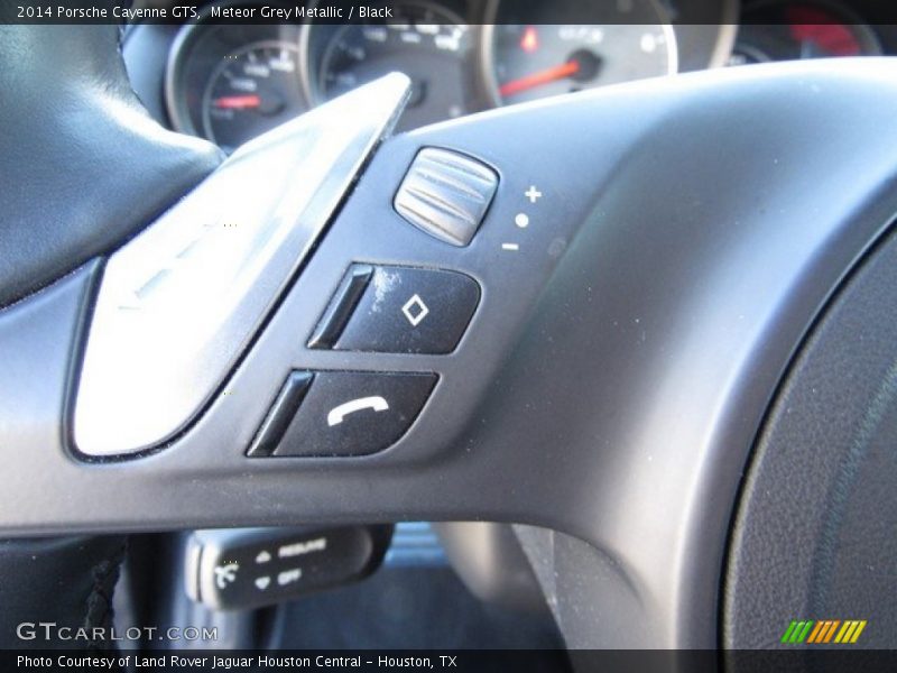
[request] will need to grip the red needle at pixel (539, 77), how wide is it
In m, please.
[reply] 0.004 meters.
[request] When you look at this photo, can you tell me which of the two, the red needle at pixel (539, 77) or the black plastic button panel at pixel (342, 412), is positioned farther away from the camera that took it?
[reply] The red needle.
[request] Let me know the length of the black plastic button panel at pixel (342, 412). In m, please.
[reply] 0.028 meters.
